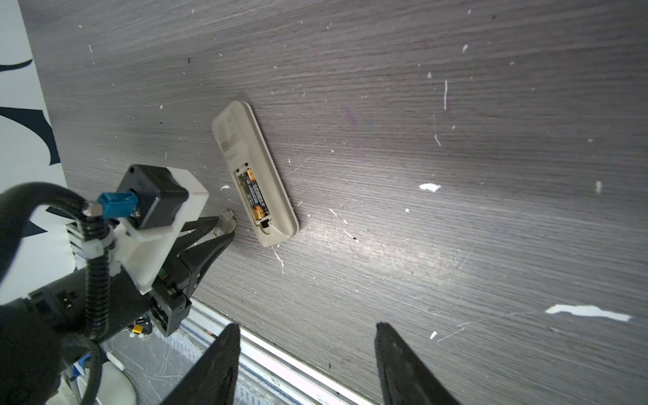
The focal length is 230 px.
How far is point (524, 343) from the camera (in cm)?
15.6
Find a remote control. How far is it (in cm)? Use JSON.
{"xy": [238, 140], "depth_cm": 21.3}
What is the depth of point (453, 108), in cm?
14.7
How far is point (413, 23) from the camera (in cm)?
14.7
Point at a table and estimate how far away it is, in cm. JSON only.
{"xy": [456, 140], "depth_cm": 15.0}
